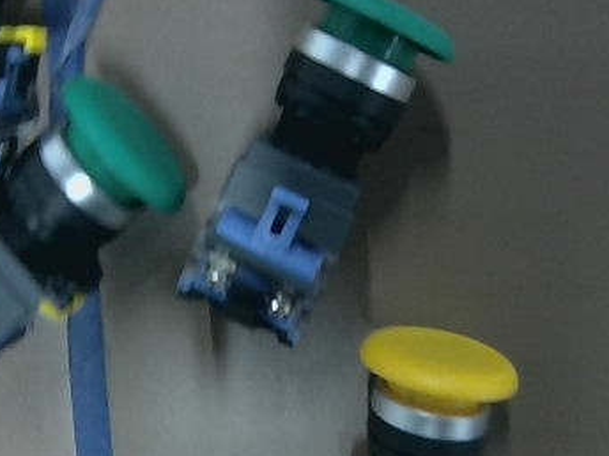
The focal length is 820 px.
From the viewpoint of this photo, the spot at pixel (x=400, y=209) is 0.20 m away.
Taking depth into account, the spot at pixel (x=271, y=345) and the spot at pixel (x=408, y=159) are 0.06 m apart.
A straight line from the spot at pixel (x=470, y=172) to the spot at pixel (x=400, y=209) would be 0.02 m long.
Measured from the camera, the spot at pixel (x=408, y=159) is 0.20 m away.
